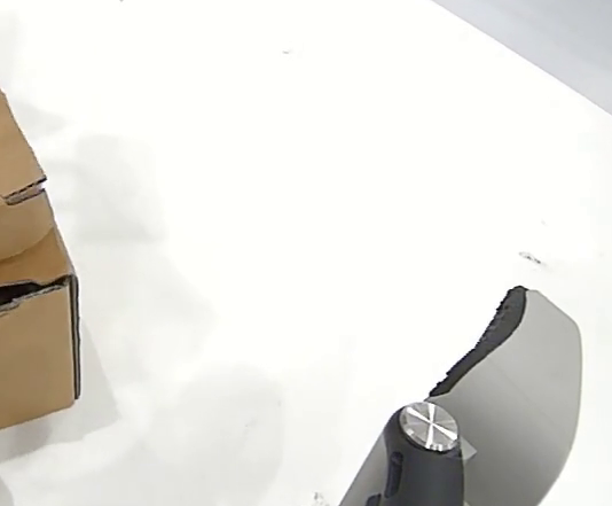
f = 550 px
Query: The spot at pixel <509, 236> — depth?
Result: The camera is separated from the spot at pixel <509, 236> by 0.300 meters.
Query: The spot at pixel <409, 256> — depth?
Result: The camera is separated from the spot at pixel <409, 256> by 0.275 meters.
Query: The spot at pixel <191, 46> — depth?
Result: The camera is separated from the spot at pixel <191, 46> by 0.326 meters.
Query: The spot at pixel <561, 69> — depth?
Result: The camera is separated from the spot at pixel <561, 69> by 1.670 meters.
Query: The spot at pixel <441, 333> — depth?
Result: The camera is separated from the spot at pixel <441, 333> by 0.255 meters.
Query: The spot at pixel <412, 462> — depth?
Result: The camera is separated from the spot at pixel <412, 462> by 0.078 meters.
